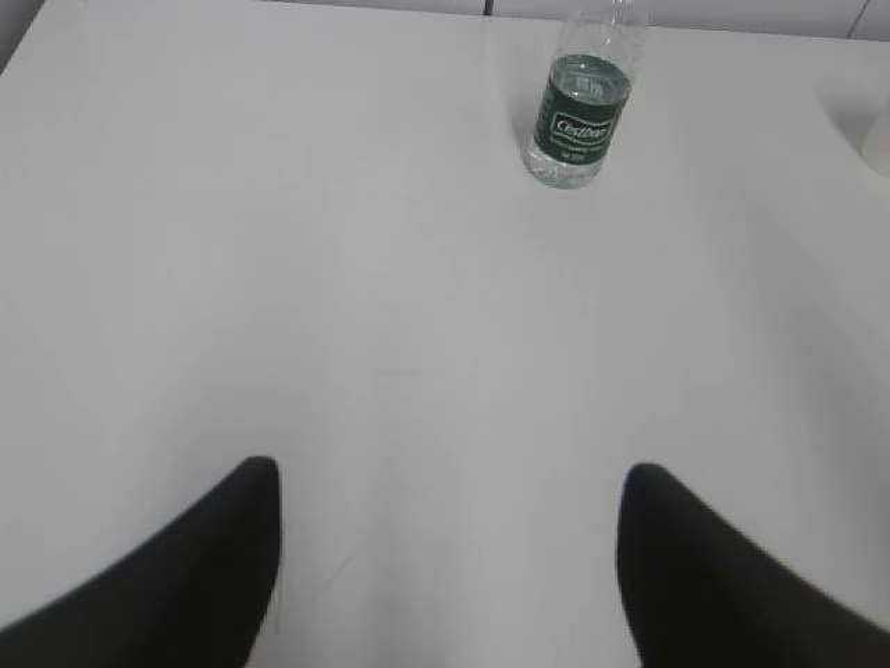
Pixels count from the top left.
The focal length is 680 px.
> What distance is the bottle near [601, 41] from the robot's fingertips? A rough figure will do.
396 mm.
